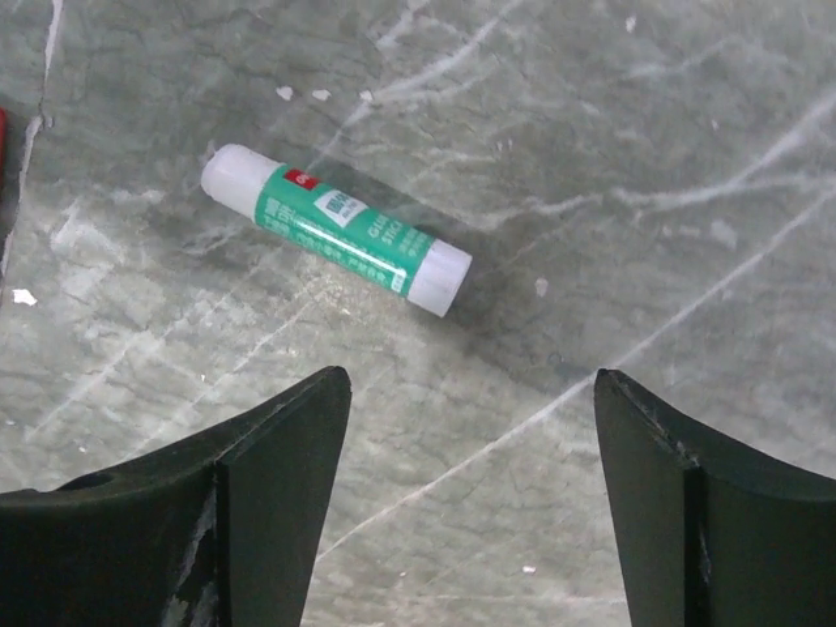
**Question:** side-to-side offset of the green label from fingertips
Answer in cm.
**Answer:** 2.8 cm to the left

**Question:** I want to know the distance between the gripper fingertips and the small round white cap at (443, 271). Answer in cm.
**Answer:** 3.1 cm

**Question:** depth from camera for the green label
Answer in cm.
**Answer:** 15.5 cm

